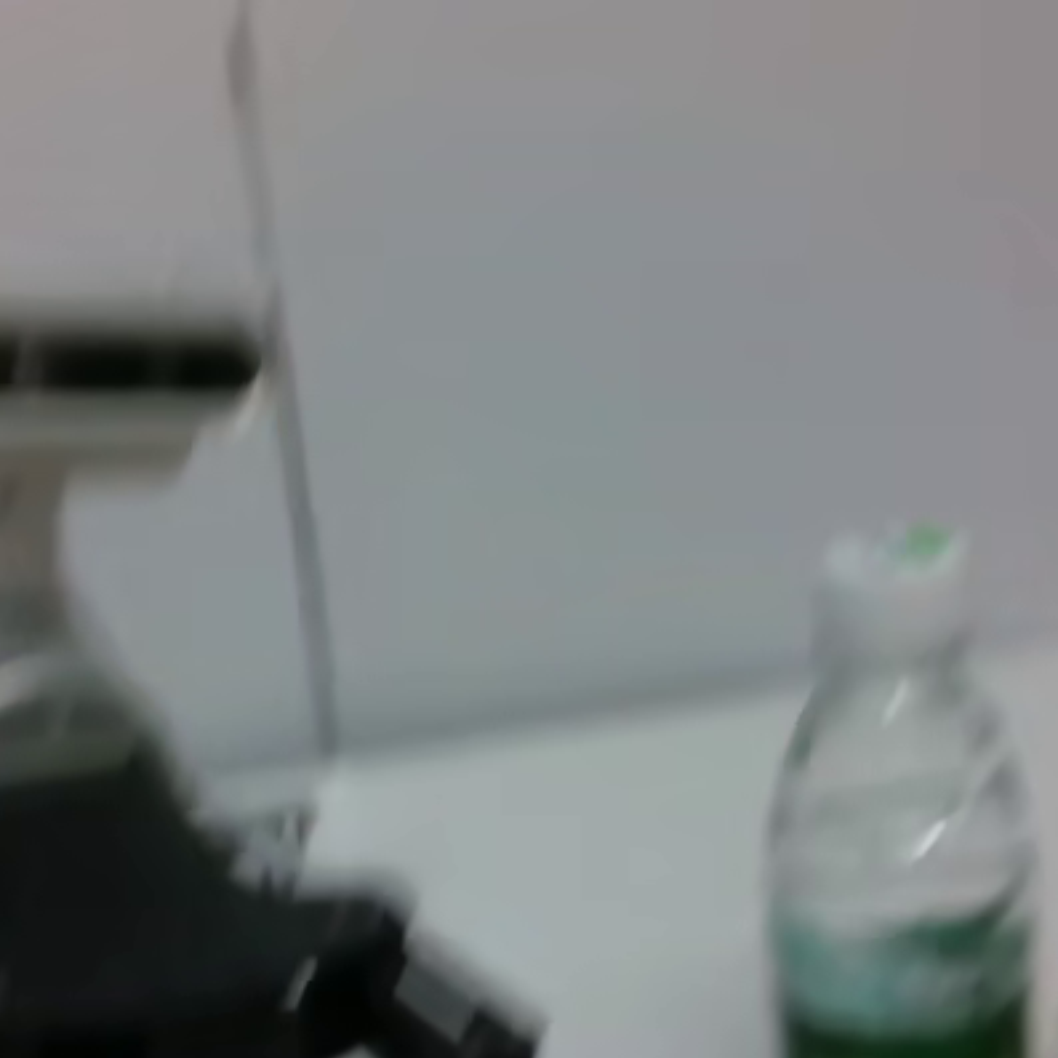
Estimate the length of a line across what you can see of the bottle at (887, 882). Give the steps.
Real size ≈ 6.0 cm
Edge pixels: (768, 882), (1032, 882)
Size in pixels = 1032 - 768 = 264 px
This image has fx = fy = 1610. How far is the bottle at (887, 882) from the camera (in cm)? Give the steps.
Depth = focal length · real size / size in pixels = 1610 · 6.0 / 264 = 36.6 cm
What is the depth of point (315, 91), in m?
0.71
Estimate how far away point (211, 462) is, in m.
0.75
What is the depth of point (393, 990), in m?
0.32
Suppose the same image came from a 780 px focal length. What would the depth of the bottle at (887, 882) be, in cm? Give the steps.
Depth = focal length · real size / size in pixels = 780 · 6.0 / 264 = 17.7 cm
